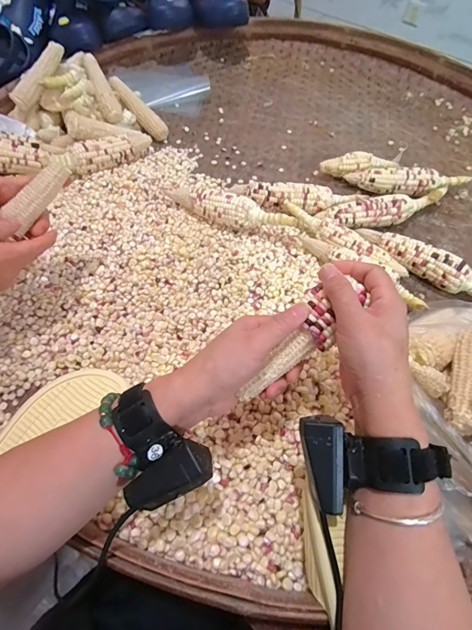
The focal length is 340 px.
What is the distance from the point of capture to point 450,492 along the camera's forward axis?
347 mm

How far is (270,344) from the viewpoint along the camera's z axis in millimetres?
287

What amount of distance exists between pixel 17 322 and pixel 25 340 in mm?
32

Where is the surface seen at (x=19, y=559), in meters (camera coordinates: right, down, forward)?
(-0.164, 0.185, 0.259)

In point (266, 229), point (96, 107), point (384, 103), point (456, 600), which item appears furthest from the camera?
point (384, 103)

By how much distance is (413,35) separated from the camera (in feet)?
6.076

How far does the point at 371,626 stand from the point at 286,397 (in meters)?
0.210

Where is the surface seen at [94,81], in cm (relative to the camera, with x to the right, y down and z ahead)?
(-28.4, -46.7, 68.4)

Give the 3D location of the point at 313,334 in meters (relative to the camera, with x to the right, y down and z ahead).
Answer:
(0.069, 0.017, 0.303)

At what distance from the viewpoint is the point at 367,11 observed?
1.948 metres

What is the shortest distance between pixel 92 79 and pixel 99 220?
33.1cm

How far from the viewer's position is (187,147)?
751 millimetres

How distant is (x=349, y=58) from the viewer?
3.147ft

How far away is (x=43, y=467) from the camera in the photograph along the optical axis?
26.7cm

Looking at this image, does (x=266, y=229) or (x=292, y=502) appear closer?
(x=292, y=502)

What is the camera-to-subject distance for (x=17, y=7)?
77.9 cm

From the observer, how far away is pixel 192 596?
0.960 feet

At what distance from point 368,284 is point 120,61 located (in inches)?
36.87

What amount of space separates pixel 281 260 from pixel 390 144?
46.0 centimetres

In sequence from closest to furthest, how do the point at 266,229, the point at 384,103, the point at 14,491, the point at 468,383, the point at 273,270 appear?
1. the point at 14,491
2. the point at 468,383
3. the point at 273,270
4. the point at 266,229
5. the point at 384,103

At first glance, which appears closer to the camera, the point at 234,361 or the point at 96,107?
the point at 234,361

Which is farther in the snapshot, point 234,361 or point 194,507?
point 194,507

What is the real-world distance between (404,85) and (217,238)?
0.751 meters
